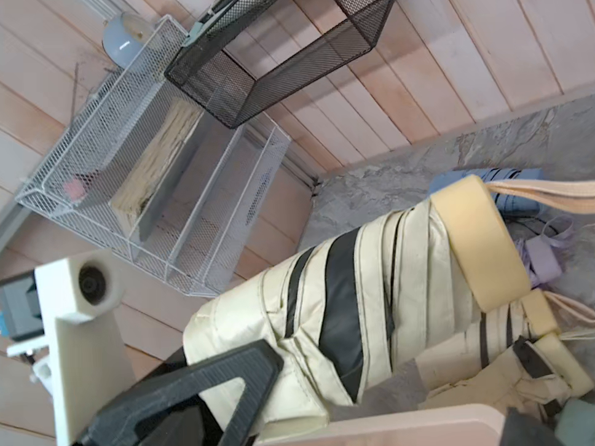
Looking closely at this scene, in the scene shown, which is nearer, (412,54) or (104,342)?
(104,342)

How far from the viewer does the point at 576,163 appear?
1.576 ft

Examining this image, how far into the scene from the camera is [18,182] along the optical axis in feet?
2.223

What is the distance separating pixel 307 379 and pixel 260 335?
0.091 feet

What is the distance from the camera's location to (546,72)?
54.0 cm

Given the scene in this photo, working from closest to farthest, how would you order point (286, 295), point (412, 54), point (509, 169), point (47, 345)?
point (286, 295), point (47, 345), point (509, 169), point (412, 54)

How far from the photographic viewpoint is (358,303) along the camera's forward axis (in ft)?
0.571

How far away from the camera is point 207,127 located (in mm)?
752

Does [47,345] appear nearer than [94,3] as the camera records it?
Yes

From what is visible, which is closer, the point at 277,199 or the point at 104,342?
the point at 104,342

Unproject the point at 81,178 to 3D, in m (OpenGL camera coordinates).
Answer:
(-0.292, 0.060, -0.614)

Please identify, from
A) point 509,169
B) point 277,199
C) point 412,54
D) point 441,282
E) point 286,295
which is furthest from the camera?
point 277,199

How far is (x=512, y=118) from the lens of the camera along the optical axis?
0.605 meters

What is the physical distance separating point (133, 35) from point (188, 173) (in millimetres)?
220

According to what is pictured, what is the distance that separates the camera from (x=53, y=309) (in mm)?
218

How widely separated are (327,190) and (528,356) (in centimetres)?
59.5

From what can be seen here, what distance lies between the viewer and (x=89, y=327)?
226mm

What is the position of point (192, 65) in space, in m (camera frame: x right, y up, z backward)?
(-0.159, 0.231, -0.662)

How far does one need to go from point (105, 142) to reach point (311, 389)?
0.563 metres

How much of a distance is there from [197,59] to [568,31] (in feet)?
1.744

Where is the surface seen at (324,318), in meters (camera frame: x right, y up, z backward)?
(0.012, -0.038, -0.180)

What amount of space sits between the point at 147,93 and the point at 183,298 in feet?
1.087

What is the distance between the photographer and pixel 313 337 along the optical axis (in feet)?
0.600
